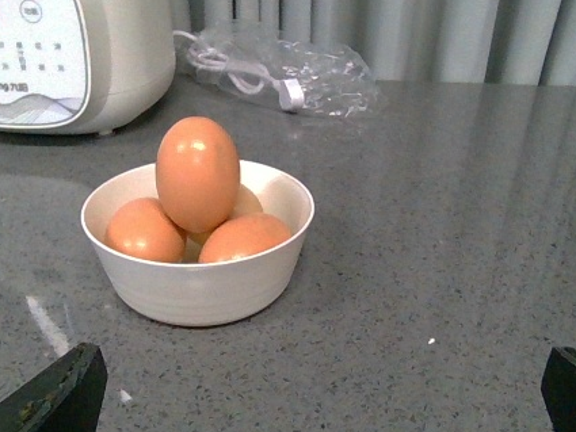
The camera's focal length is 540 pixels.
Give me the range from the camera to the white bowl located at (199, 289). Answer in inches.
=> It's about 9.5 in away.
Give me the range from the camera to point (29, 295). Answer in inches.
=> It's about 11.2 in away.
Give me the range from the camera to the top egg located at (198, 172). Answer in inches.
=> It's about 10.2 in away.
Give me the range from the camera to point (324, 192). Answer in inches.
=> It's about 16.1 in away.
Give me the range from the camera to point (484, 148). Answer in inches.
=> It's about 19.8 in away.
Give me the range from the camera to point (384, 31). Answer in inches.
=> It's about 27.6 in away.
